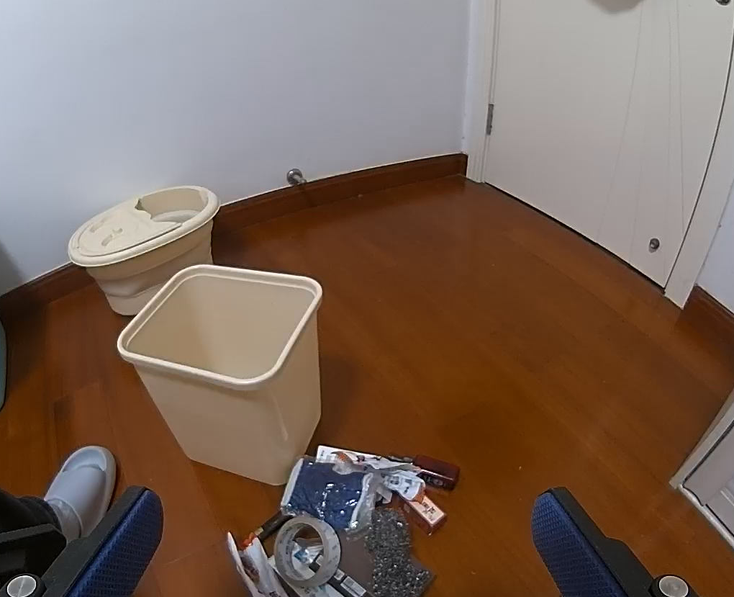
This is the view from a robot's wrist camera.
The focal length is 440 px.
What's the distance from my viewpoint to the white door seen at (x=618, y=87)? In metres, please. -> approximately 0.96 metres
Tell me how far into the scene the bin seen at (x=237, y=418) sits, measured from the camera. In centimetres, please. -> approximately 52 centimetres
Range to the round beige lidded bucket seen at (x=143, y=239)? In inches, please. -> approximately 33 inches
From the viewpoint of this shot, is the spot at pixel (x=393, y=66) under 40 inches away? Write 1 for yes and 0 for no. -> 0
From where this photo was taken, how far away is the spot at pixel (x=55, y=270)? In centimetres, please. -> approximately 101 centimetres
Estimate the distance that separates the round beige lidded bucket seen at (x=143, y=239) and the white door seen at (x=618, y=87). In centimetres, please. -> approximately 122 centimetres
